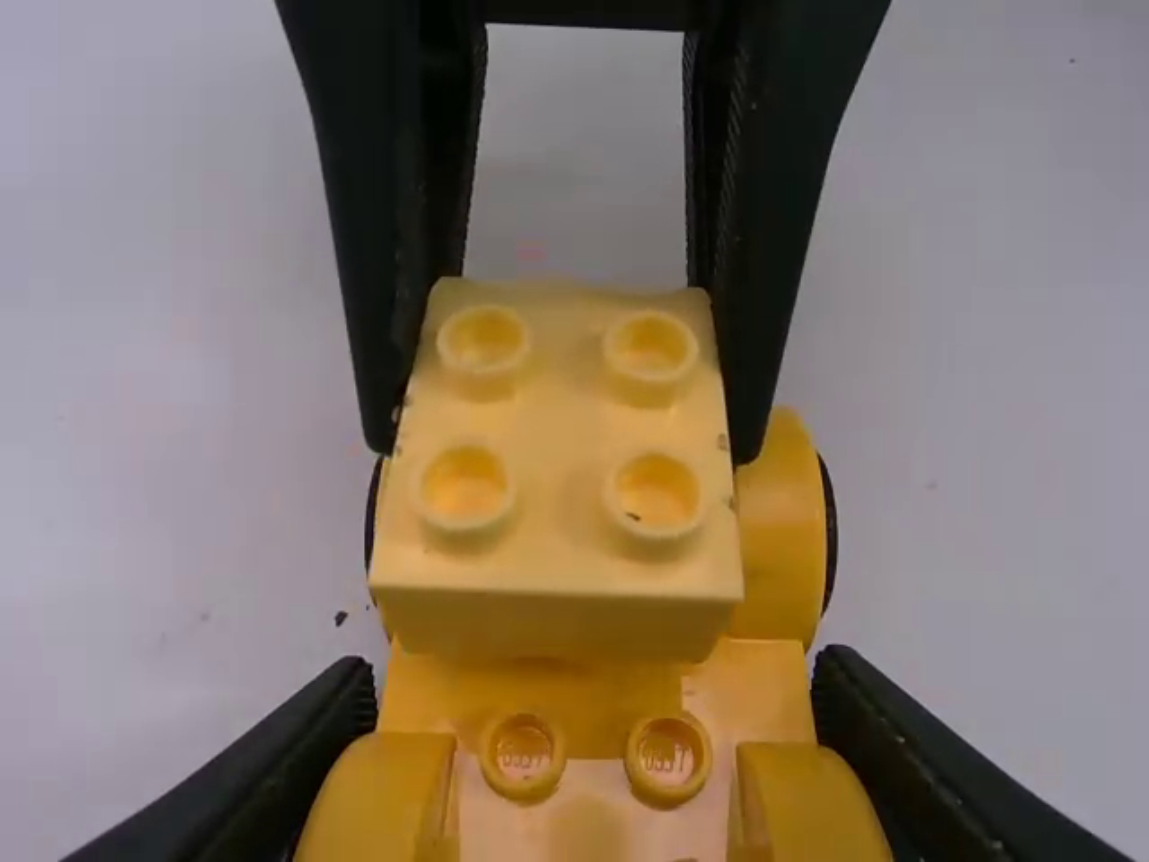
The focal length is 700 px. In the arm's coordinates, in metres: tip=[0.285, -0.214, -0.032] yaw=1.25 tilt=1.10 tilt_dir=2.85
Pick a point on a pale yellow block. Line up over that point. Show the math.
Pale yellow block: pixel (516, 552)
Spot straight below the gripper: (593, 692)
Offset right in the image ≈ -0.005 m
Offset up in the image ≈ 0.002 m
Image right, in the arm's axes = (cos(yaw), sin(yaw)) = (cos(1.25), sin(1.25)) = (0.315, 0.949)
Image up, in the arm's axes = (-sin(yaw), cos(yaw)) = (-0.949, 0.315)
Move = offset right * image right + offset up * image up = -0.005 * (0.315, 0.949) + 0.002 * (-0.949, 0.315) = (-0.003, -0.004) m
Target = tip + move = (0.285, -0.214) + (-0.003, -0.004) = (0.282, -0.218) m
Distance to move = sqrt((-0.003)^2 + (-0.004)^2) = 0.005 m
Lined up to begin with (within 0.02 m)? 0.005 < 0.02, so yes
